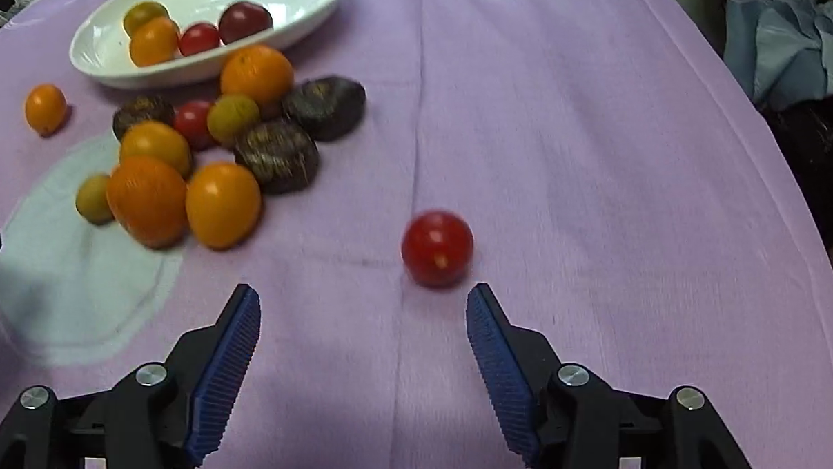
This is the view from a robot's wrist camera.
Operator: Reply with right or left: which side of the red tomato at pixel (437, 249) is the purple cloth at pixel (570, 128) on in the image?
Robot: Right
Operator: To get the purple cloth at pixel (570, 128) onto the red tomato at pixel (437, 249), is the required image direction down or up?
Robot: Down
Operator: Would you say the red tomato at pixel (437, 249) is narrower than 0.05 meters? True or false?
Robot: True
